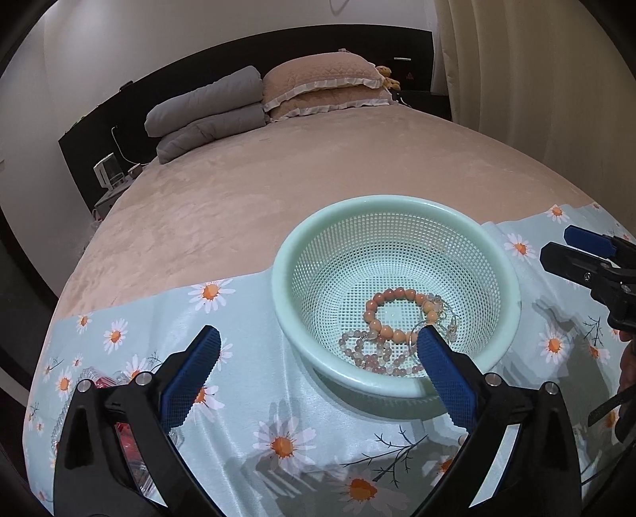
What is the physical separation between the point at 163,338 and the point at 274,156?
547mm

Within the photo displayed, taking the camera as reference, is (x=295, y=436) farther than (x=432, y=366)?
Yes

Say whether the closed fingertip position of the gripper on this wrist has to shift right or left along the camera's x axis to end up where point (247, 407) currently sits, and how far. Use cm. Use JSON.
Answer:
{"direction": "left", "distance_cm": 6.2}

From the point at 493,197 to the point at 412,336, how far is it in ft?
1.089

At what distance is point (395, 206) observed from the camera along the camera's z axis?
0.253 metres

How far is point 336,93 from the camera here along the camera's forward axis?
42.23 inches

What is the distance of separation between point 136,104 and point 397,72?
1.813 meters

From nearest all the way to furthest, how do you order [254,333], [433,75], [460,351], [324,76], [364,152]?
[460,351]
[254,333]
[364,152]
[324,76]
[433,75]

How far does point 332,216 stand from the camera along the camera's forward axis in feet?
0.804

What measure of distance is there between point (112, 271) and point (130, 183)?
1.087m

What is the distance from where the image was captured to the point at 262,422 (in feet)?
0.562

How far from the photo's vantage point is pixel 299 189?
17.78 inches

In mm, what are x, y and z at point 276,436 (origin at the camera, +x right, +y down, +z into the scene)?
(-34, 146, 162)

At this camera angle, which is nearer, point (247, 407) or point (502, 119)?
point (247, 407)

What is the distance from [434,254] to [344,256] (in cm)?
10.4

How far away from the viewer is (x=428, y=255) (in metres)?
0.264

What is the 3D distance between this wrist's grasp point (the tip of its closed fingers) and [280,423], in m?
0.113

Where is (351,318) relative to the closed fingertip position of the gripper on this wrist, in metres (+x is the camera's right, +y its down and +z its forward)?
(0.034, 0.024, 0.106)

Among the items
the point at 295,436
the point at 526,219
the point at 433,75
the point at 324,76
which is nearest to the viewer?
the point at 295,436

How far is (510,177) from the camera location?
1.318ft

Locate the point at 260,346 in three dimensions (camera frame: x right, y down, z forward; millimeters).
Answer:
(-55, 85, 224)

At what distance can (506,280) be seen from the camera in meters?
0.160

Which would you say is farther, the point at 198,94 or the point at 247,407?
the point at 198,94

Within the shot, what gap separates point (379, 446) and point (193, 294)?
27.2 cm

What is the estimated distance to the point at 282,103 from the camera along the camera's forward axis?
42.02 inches

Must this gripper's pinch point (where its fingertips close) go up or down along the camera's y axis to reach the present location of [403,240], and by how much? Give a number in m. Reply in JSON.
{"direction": "up", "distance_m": 0.056}

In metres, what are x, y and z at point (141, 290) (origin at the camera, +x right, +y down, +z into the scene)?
(-0.283, 0.051, 0.318)
